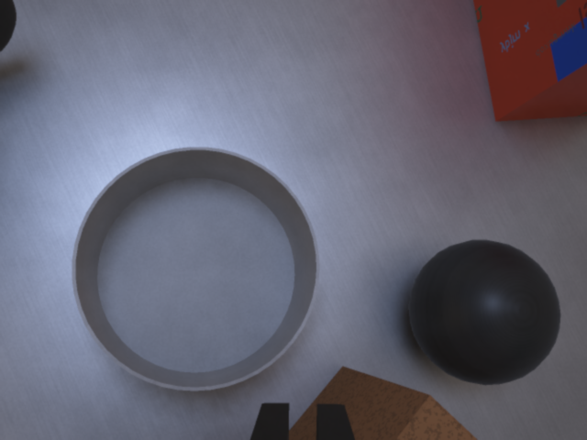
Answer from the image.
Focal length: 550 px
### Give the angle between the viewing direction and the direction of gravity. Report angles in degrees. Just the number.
14

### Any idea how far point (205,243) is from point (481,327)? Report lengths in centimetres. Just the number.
11

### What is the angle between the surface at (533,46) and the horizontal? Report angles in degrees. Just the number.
90

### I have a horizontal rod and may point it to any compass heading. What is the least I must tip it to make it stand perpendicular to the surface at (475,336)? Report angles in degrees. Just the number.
54

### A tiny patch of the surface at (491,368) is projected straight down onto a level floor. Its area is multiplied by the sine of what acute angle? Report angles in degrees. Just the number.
39

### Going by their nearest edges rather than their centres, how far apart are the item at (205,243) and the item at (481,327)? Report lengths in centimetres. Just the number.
4

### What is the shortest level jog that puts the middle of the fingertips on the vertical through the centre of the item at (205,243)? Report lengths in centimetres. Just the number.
4

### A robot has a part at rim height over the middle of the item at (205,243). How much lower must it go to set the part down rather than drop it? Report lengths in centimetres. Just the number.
3

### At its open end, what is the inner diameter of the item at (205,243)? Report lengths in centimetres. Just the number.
8

